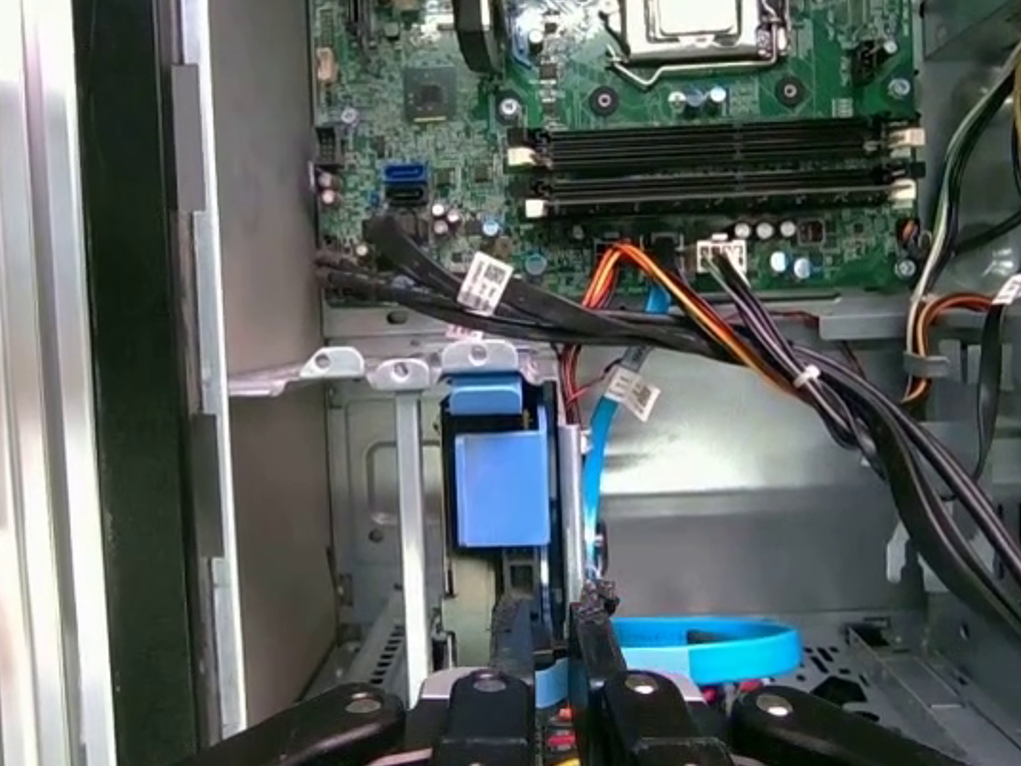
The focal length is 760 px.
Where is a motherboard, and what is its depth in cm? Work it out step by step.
Location: (570, 61)
Endpoints: (315, 83), (915, 83)
Span in pixels = 915 - 315 = 600 px
True span ~ 24.3 cm
Depth = focal length * true span / span in pixels = 760 * 24.3 / 600 = 30.8 cm
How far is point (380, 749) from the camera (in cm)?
10.2
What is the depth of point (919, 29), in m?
0.308
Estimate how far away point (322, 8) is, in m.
0.311
